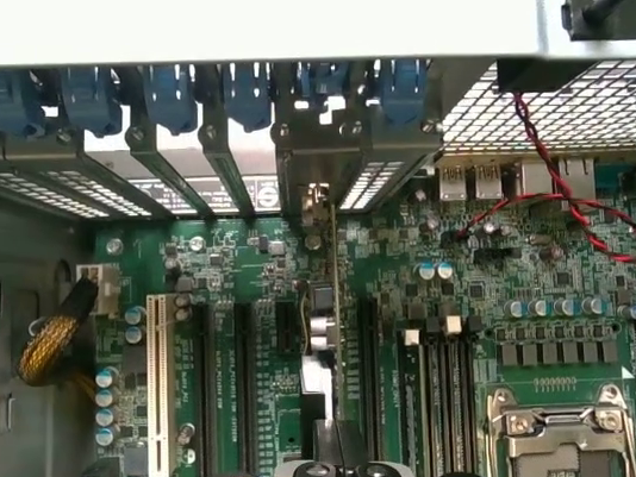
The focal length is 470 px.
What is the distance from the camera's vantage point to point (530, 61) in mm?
105

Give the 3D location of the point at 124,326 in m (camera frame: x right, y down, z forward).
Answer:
(-0.097, 0.044, 0.229)

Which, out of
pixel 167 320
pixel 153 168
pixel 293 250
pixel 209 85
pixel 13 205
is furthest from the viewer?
pixel 293 250

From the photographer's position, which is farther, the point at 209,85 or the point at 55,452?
the point at 55,452

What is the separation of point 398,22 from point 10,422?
187 millimetres

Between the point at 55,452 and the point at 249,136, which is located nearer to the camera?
the point at 249,136

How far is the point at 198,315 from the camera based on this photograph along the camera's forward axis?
229mm

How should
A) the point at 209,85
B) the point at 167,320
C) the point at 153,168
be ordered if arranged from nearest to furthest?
the point at 209,85 → the point at 153,168 → the point at 167,320

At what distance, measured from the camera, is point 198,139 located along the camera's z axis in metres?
0.136

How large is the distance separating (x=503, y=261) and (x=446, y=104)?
127 millimetres

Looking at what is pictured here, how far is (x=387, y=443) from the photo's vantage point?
0.230m

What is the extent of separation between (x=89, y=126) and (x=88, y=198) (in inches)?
2.67

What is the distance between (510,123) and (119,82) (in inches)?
5.34

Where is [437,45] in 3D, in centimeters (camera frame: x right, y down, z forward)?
(2.3, -3.8, 9.4)

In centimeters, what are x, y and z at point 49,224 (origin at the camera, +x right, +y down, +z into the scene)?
(-11.9, -0.6, 20.3)

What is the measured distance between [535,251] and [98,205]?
214 mm

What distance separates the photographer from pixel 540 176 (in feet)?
0.731

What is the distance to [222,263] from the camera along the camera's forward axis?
0.237m

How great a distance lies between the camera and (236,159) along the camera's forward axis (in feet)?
0.487

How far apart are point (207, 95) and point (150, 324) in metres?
0.131

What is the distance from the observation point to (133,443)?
0.221m

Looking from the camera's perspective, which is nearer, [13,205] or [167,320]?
[13,205]

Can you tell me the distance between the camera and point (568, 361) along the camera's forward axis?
0.770 ft
